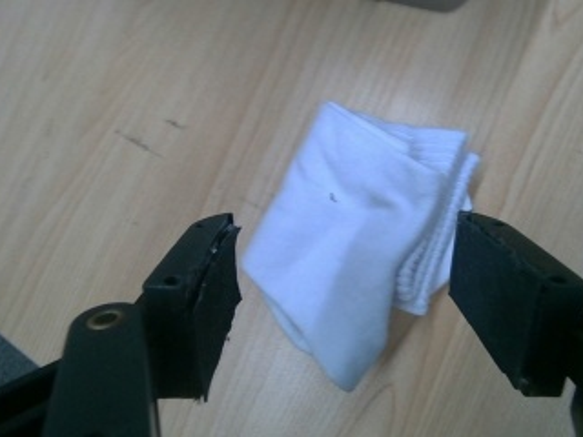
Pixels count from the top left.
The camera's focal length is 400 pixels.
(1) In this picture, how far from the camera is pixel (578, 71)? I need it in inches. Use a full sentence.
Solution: The z-distance from the camera to pixel (578, 71) is 6.6 inches.
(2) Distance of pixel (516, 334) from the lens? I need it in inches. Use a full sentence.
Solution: In camera coordinates, pixel (516, 334) has a depth of 2.9 inches.
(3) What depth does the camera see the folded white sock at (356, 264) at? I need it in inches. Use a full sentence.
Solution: The estimated depth of the folded white sock at (356, 264) from the camera is 6.0 inches.
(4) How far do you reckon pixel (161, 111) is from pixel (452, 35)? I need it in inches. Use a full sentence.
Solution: A straight line from pixel (161, 111) to pixel (452, 35) would be 6.5 inches long.
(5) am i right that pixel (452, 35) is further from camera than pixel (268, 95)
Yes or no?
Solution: No.
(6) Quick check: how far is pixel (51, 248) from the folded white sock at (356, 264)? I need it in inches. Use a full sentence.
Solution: Measured in 3D, the distance from pixel (51, 248) to the folded white sock at (356, 264) is 8.0 inches.
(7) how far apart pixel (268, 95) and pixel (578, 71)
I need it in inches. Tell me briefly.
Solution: Straight-line distance, pixel (268, 95) to pixel (578, 71): 5.8 inches.
